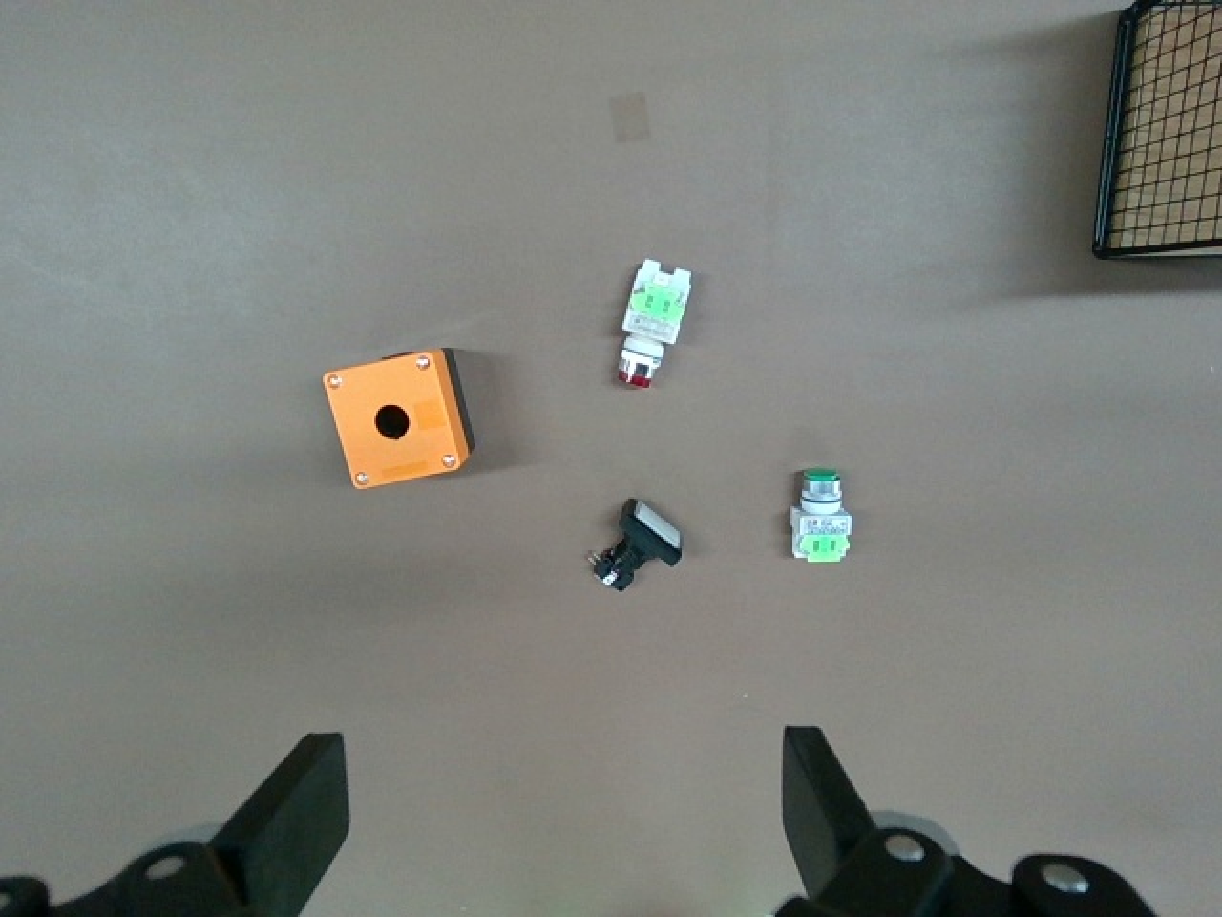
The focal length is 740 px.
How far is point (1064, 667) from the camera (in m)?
0.582
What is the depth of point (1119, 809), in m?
0.612
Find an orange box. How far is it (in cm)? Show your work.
Location: (396, 405)
Opposite edges: (386, 358), (413, 477)
Span in pixels = sqrt((413 - 386)^2 + (477 - 358)^2) = 122 px
Real span ≈ 7.7 cm
Depth = focal length * real span / span in pixels = 740 * 7.7 / 122 = 46.7 cm
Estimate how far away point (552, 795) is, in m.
0.601
